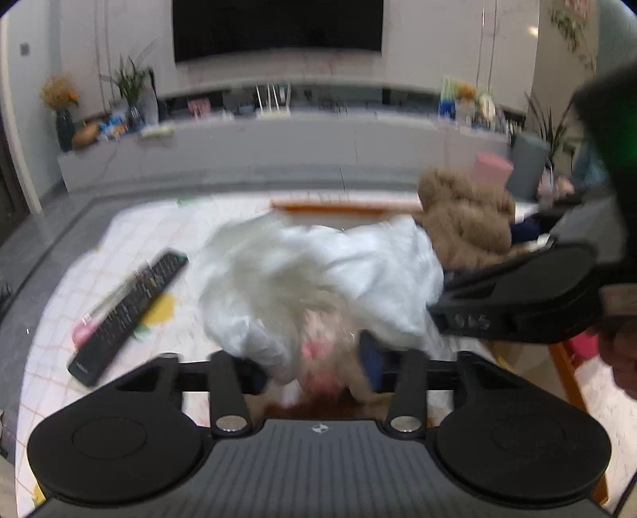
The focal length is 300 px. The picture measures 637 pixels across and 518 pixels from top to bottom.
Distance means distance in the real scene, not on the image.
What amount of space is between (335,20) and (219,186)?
3.639 feet

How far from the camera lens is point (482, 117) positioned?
1.481m

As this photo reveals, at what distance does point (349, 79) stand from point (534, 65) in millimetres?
1342

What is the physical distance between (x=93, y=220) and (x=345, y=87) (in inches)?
63.41

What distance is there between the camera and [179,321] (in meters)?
0.284

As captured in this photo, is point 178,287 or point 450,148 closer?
point 178,287

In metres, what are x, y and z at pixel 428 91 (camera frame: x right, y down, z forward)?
(0.679, -1.075, 1.507)

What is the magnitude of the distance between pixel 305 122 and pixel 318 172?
0.285 m

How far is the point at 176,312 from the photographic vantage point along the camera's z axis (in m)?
0.294

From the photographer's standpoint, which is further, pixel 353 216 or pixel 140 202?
pixel 140 202

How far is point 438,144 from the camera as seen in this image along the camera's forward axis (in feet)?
4.877

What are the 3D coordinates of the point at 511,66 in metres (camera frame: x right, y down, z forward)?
(1.277, -1.318, 1.303)

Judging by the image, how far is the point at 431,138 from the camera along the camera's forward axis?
1.463m

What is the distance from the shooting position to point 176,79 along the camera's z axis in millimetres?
1414

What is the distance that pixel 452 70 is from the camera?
4.563 feet

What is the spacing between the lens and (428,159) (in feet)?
5.087

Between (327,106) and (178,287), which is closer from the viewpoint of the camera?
(178,287)

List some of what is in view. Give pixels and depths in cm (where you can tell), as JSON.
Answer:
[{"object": "white crumpled cloth", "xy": [318, 271]}, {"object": "black remote control", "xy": [127, 311], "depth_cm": 28.3}]
